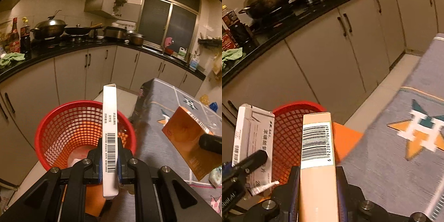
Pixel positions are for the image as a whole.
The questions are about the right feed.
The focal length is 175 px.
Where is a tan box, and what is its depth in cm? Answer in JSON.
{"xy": [317, 171], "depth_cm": 10.8}
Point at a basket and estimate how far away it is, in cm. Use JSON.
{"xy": [289, 136], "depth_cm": 43.2}
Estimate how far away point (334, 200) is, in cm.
9.6
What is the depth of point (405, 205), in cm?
17.2
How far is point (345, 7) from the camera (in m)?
0.85
